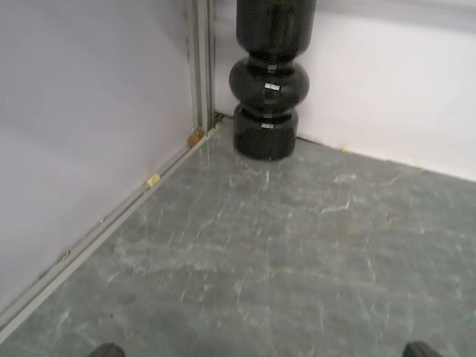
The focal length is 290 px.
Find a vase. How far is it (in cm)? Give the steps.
Location: (269, 82)
Edges: (231, 71), (308, 78)
Span in pixels = √((308 − 231)² + (78 − 71)²) = 77 px
Physical span ≈ 9.6 cm
Depth = focal length × physical span ÷ span in pixels = 290 × 9.6 ÷ 77 = 36.2 cm
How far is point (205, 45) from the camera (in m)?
0.442
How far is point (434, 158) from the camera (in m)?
0.438
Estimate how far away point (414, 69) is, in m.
0.392
